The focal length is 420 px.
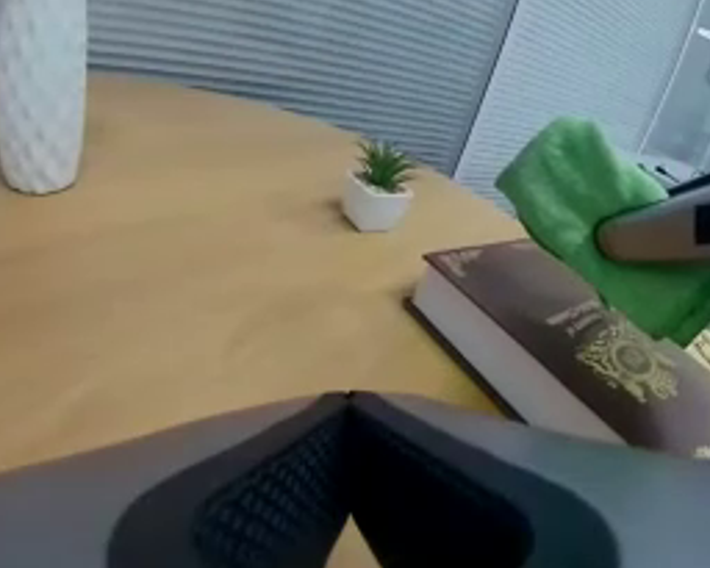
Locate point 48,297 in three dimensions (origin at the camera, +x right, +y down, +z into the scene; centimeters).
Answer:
(-18.0, 1.5, 21.8)

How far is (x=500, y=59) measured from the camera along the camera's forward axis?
93.7cm

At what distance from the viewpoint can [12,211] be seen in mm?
258

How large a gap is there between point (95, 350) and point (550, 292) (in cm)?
30.0

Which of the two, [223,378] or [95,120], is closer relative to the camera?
[223,378]

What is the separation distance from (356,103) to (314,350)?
2.414 ft

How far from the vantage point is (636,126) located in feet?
4.766

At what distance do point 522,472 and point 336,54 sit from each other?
84.6 centimetres

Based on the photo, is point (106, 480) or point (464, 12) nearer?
point (106, 480)

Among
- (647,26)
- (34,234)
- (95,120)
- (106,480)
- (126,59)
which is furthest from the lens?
(647,26)

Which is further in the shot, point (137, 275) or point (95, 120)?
point (95, 120)

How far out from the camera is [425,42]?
0.825 meters

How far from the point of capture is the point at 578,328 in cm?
26.9

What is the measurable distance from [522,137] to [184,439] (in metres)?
1.292

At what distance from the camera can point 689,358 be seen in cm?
27.5

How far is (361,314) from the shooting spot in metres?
0.297

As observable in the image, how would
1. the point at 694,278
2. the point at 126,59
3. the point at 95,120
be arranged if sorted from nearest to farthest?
the point at 694,278, the point at 95,120, the point at 126,59

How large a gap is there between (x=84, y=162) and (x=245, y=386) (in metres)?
0.285

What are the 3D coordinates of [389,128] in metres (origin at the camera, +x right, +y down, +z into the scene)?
(0.083, -0.366, 0.936)

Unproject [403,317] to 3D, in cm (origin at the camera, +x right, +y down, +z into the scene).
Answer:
(3.5, 2.5, 30.8)

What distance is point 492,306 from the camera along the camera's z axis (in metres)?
0.264

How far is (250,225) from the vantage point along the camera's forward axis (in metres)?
0.346

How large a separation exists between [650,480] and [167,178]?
40.1cm
